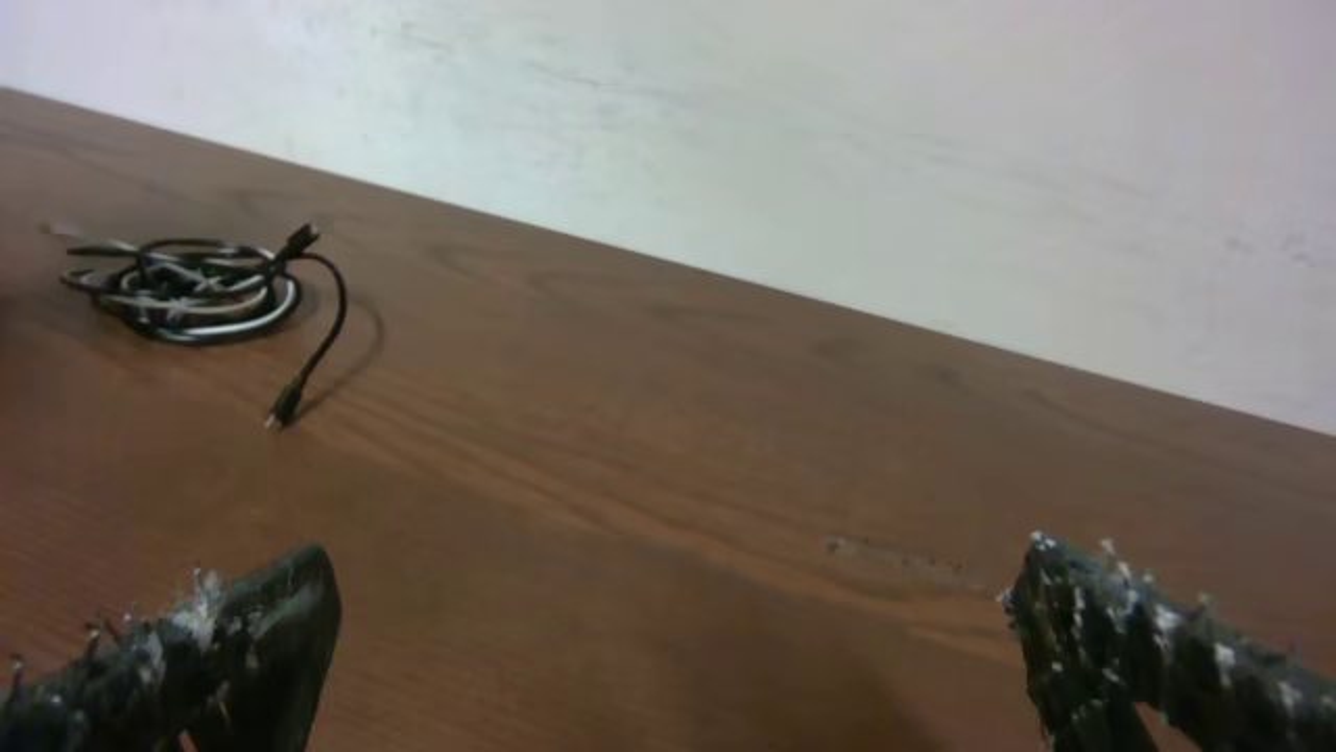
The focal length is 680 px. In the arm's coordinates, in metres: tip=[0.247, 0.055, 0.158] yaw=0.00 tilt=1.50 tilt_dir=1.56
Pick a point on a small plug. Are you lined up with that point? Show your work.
Small plug: pixel (289, 397)
Spot straight below the gripper: below the picture
Offset right in the picture ≈ -0.187 m
Offset up in the picture ≈ 0.249 m
Picture right, in the arm's axes = (cos(yaw), sin(yaw)) = (cos(0.00), sin(0.00)) = (1.000, 0.000)
Picture up, in the arm's axes = (-sin(yaw), cos(yaw)) = (0.000, 1.000)
Move = offset right * picture right + offset up * picture up = -0.187 * (1.000, 0.000) + 0.249 * (0.000, 1.000) = (-0.187, 0.249) m
Goal = tip + move = (0.247, 0.055) + (-0.187, 0.249) = (0.060, 0.304) m
Distance to move = sqrt((-0.187)^2 + 0.249^2) = 0.311 m
Lined up (within 0.02 m)? 0.311 >= 0.02, so no
